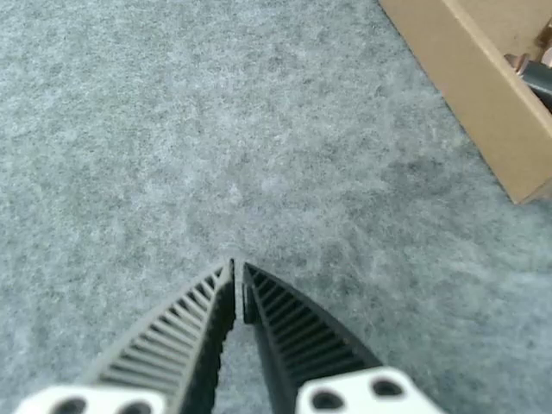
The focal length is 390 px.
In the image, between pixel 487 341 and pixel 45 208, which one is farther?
pixel 45 208

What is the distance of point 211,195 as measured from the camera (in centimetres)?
18.6

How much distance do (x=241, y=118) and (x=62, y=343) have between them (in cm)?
13.2

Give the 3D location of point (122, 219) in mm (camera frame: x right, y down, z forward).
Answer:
(-73, 5, 185)

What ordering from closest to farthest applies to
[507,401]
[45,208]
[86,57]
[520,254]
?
[507,401], [520,254], [45,208], [86,57]

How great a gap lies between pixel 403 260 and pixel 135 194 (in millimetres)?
128

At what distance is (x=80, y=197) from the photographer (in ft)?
0.627

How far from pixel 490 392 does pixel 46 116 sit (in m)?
0.247

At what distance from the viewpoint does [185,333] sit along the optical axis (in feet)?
0.318

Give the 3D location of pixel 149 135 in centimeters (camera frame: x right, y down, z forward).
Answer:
(-6.6, -3.8, 20.3)

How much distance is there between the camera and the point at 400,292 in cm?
16.2

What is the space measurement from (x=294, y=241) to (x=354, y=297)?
0.035 meters

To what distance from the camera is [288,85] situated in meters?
0.210

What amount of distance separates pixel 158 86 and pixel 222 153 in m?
0.060

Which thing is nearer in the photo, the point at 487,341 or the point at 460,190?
the point at 487,341

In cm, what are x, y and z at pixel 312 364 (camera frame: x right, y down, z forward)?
(0.8, 3.4, 8.7)

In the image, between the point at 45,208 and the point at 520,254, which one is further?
the point at 45,208

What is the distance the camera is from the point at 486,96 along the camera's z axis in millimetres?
168

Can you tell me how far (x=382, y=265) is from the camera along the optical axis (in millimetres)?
167

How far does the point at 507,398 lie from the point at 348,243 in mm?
82

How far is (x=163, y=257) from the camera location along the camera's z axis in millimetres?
176

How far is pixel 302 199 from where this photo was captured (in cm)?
18.2

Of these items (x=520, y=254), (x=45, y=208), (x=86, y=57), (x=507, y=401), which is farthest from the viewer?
(x=86, y=57)
